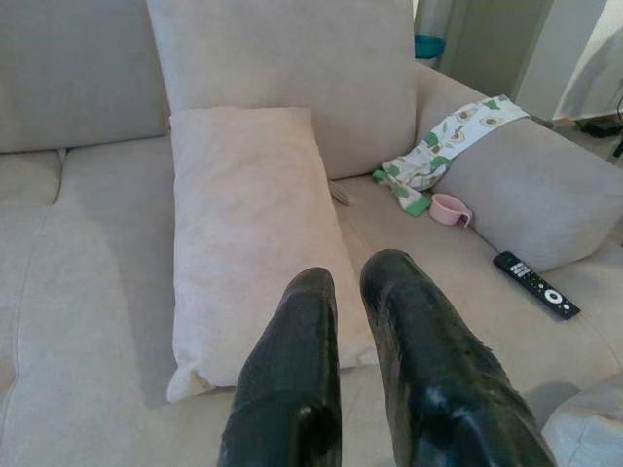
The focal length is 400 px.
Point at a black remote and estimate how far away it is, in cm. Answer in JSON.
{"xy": [507, 262], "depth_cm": 78.3}
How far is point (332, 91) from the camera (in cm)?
88.5
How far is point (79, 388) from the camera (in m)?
0.52
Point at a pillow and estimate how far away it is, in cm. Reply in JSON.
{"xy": [334, 57], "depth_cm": 86.6}
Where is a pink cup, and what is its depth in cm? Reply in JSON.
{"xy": [449, 209], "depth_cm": 85.3}
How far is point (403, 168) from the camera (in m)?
0.96
